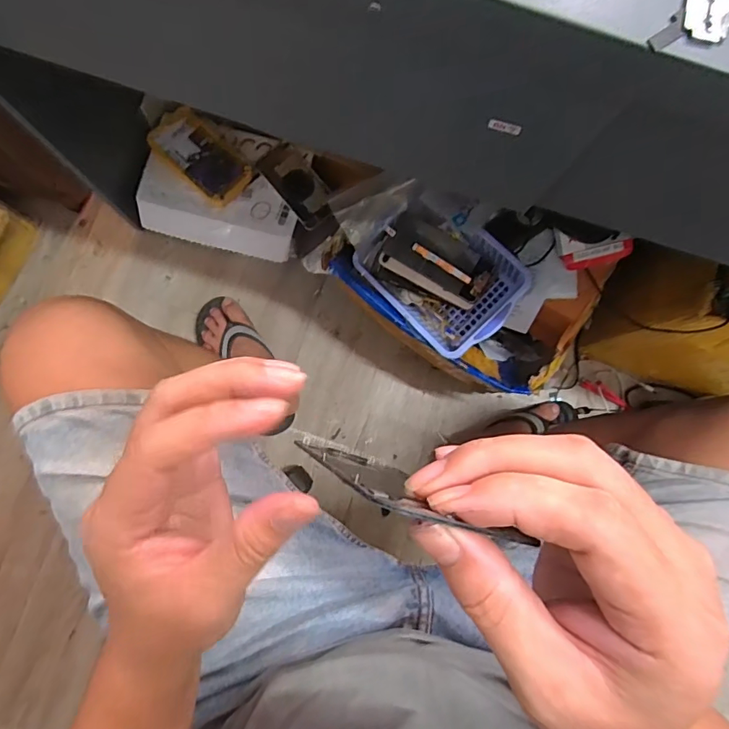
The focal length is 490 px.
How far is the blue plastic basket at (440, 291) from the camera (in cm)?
72.5
